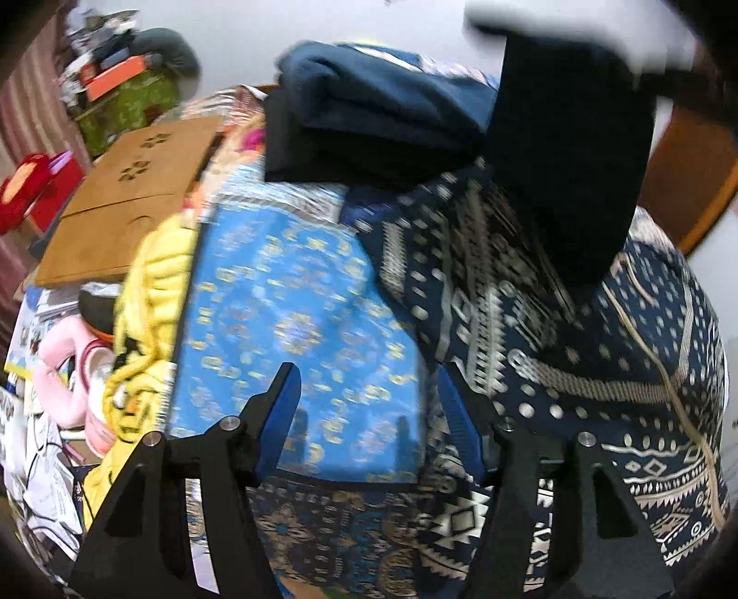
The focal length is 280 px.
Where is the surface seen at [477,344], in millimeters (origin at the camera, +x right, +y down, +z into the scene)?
(72, 32, 180)

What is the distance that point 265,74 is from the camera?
40.32 inches

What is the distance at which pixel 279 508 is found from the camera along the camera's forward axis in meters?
0.144

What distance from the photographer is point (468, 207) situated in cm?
23.3

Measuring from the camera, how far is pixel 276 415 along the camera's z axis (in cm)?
8.4

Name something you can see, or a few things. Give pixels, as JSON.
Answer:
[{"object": "sleeve", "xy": [572, 157]}]

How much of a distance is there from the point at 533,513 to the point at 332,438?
15.1 centimetres

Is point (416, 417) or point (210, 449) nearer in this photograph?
point (210, 449)

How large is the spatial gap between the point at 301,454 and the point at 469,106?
314mm

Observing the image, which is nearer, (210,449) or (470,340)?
(210,449)

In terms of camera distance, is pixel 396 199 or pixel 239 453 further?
pixel 396 199

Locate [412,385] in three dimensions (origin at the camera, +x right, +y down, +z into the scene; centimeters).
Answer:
(3.1, 6.6, 20.2)

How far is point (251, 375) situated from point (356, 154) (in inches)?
8.34

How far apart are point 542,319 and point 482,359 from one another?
0.195ft

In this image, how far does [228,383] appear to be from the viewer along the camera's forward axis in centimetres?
17.8

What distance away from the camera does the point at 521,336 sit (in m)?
0.176

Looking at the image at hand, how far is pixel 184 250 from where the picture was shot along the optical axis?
204 millimetres

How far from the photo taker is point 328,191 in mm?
258
